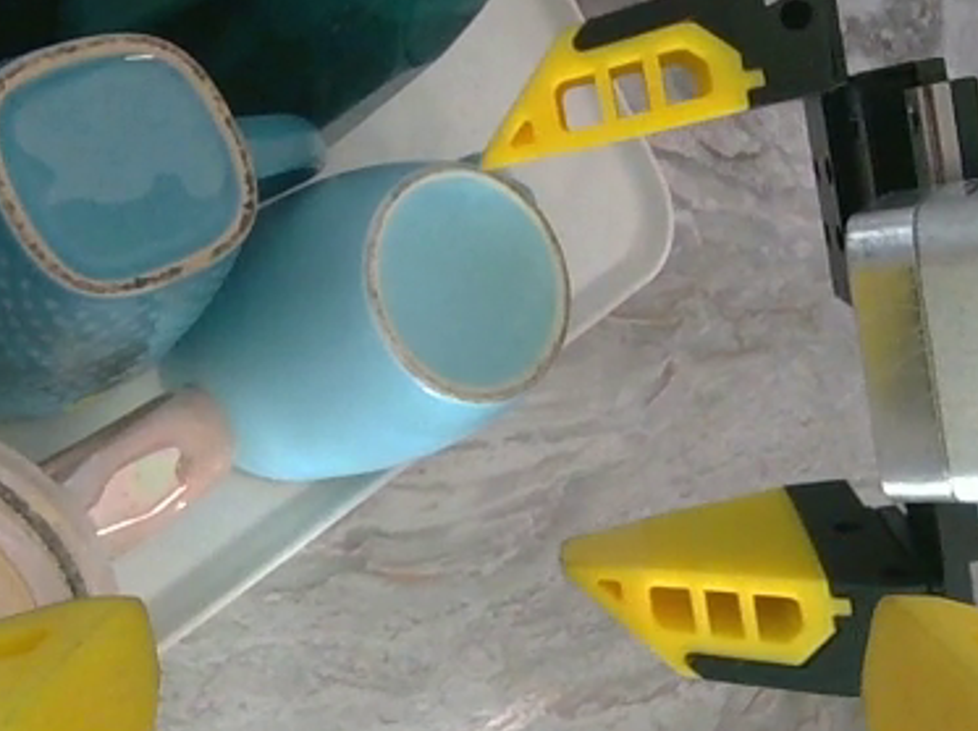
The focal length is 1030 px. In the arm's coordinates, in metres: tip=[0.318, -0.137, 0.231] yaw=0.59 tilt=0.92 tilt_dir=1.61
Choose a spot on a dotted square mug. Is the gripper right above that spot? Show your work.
Dotted square mug: pixel (77, 242)
Spot straight below the gripper: (36, 604)
Offset right in the picture ≈ -0.021 m (measured parallel to the ground, though from here the point appears right of the landing spot)
Offset up in the picture ≈ 0.066 m
Picture right, in the arm's axes = (cos(yaw), sin(yaw)) = (cos(0.59), sin(0.59)) = (0.831, 0.556)
Picture up, in the arm's axes = (-sin(yaw), cos(yaw)) = (-0.556, 0.831)
Move = offset right × picture right + offset up × picture up = -0.021 × (0.831, 0.556) + 0.066 × (-0.556, 0.831) = (-0.054, 0.043) m
Target = tip + move = (0.318, -0.137) + (-0.054, 0.043) = (0.264, -0.094) m
Distance to move = √((-0.054)² + 0.043²) = 0.069 m
Lined up (within 0.02 m)? 0.069 ≥ 0.02, so no
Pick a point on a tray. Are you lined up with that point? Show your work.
Tray: pixel (620, 176)
Spot straight below the gripper: (36, 604)
Offset right in the picture ≈ 0.202 m
Offset up in the picture ≈ 0.165 m
Picture right, in the arm's axes = (cos(yaw), sin(yaw)) = (cos(0.59), sin(0.59)) = (0.831, 0.556)
Picture up, in the arm's axes = (-sin(yaw), cos(yaw)) = (-0.556, 0.831)
Move = offset right × picture right + offset up × picture up = 0.202 × (0.831, 0.556) + 0.165 × (-0.556, 0.831) = (0.076, 0.249) m
Target = tip + move = (0.318, -0.137) + (0.076, 0.249) = (0.394, 0.112) m
Distance to move = √(0.076² + 0.249²) = 0.260 m
Lined up (within 0.02 m)? 0.260 ≥ 0.02, so no
